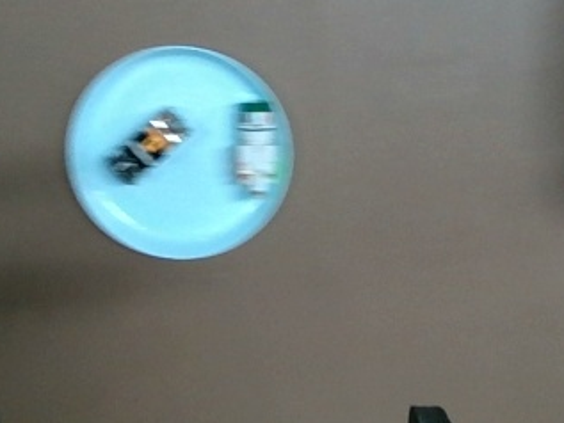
Input: does the surface at (43, 217) exceed 50 inches in distance from the camera
Answer yes or no.
Output: no
Input: does the surface at (440, 311) exceed 12 inches in distance from the camera
Answer yes or no.
Output: yes
Input: does the surface at (536, 75) exceed 60 inches in distance from the camera
Answer yes or no.
Output: no
Input: does the surface at (435, 86) exceed 10 inches in distance from the camera
Answer yes or no.
Output: yes
Input: does the surface at (169, 395) exceed 60 inches in distance from the camera
Answer yes or no.
Output: no
Input: does the surface at (217, 381) exceed 60 inches in distance from the camera
Answer yes or no.
Output: no
Input: In this photo, does the surface at (290, 416) lie less than 20 inches from the point the shot was taken from? Answer yes or no.
Output: no
